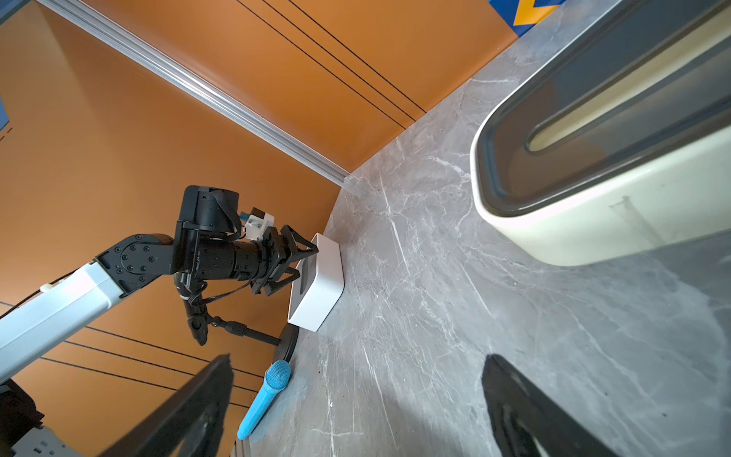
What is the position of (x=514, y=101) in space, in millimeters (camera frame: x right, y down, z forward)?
(121, -88, 197)

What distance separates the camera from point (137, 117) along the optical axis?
0.683 meters

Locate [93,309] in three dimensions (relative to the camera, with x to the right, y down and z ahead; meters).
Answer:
(-0.323, 0.099, 0.313)

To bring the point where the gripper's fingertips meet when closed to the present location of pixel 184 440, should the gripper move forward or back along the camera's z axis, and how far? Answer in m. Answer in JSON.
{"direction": "back", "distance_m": 0.028}

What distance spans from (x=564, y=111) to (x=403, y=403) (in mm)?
264

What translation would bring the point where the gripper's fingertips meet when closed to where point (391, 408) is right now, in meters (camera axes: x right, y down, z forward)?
(0.034, 0.127, 0.168)

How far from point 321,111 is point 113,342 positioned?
2.362ft

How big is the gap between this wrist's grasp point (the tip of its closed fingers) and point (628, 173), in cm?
13.9

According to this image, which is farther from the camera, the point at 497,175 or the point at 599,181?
the point at 497,175

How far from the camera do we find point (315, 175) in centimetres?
88.9

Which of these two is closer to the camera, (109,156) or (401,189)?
(401,189)

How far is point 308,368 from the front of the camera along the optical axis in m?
0.474

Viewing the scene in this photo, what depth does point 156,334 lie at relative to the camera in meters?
0.632

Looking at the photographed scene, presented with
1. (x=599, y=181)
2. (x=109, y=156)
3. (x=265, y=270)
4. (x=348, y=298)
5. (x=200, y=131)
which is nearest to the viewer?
(x=599, y=181)

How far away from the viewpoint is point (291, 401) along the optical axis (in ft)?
1.579

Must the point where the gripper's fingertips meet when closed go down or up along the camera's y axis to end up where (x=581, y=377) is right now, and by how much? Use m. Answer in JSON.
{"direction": "down", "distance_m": 0.034}

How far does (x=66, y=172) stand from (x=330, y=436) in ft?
2.619

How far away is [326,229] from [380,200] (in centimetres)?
32.2

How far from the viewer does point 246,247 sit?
0.406m

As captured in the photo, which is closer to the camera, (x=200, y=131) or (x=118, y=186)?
(x=118, y=186)

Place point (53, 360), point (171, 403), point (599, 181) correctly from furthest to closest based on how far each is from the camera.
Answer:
point (53, 360)
point (599, 181)
point (171, 403)

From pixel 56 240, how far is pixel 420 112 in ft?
2.840

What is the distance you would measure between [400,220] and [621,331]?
29.4 centimetres

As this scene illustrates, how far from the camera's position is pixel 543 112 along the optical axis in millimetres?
174

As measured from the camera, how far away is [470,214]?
289 millimetres

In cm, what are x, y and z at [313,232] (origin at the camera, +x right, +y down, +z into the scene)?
(-14.8, 2.8, 85.2)

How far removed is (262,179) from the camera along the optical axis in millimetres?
805
